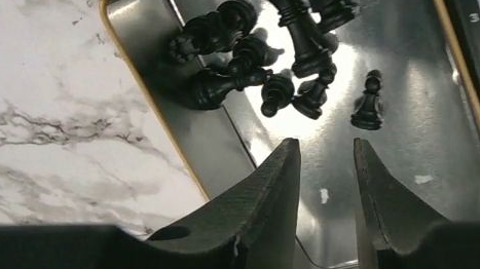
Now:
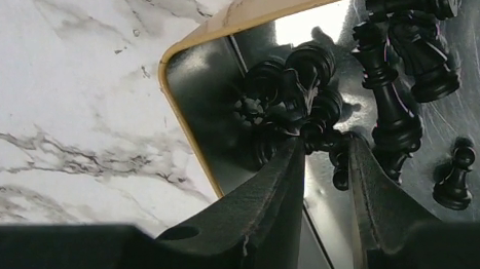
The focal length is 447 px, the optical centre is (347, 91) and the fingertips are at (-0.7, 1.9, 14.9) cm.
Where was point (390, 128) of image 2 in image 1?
[300, 58]
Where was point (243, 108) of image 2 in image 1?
[177, 47]
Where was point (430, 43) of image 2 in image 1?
out of view
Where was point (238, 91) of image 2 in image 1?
[174, 36]
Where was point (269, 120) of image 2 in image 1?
[206, 67]
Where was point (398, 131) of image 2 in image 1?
[307, 60]
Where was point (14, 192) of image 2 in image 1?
out of view
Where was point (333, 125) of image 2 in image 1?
[258, 64]
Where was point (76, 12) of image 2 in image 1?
out of view
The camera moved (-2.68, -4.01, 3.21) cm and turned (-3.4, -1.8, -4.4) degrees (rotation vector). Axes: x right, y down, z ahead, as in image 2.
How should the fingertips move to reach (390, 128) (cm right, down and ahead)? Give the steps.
Same point in image 1: (300, 58)
Lens distortion: small
Corrected for the turn = (300, 58) rotated by (3.4, 1.8, 4.4) degrees = (318, 28)
Shift in y = 28 - 128 = -100 px
Pixels from centre = 28 - 91 = -63 px
Depth = (focal length * move down - pixels from centre * move ahead) / shift = (447 * (-4.01) - (-63) * 3.21) / (-100) = (-1792.47 - (-202.23)) / (-100) = -1590.24 / (-100) = 15.9 cm
Right of the camera = (x - centre x) * depth / focal length = (390 - 347) * 15.9 / 447 = 1.5 cm
Down from the camera = (y - centre y) * depth / focal length = (128 - 91) * 15.9 / 447 = 1.3 cm
Offset = (right, down, depth) - fingertips = (1.5, 1.3, 15.9) - (-0.7, 1.9, 14.9) = (2.2, -0.6, 1.0) cm
Is that point where the fingertips would close? maybe
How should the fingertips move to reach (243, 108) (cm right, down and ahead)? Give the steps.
Same point in image 1: (177, 47)
Lens distortion: small
Corrected for the turn = (177, 47) rotated by (3.4, 1.8, 4.4) degrees = (196, 8)
Shift in y = 8 - 108 = -100 px
Pixels from centre = 8 - 91 = -83 px
Depth = (focal length * move down - pixels from centre * move ahead) / shift = (447 * (-4.01) - (-83) * 3.21) / (-100) = (-1792.47 - (-266.43)) / (-100) = -1526.04 / (-100) = 15.3 cm
Right of the camera = (x - centre x) * depth / focal length = (243 - 347) * 15.3 / 447 = -3.6 cm
Down from the camera = (y - centre y) * depth / focal length = (108 - 91) * 15.3 / 447 = 0.6 cm
Offset = (right, down, depth) - fingertips = (-3.6, 0.6, 15.3) - (-0.7, 1.9, 14.9) = (-2.9, -1.3, 0.4) cm
Is that point where the fingertips would close? maybe
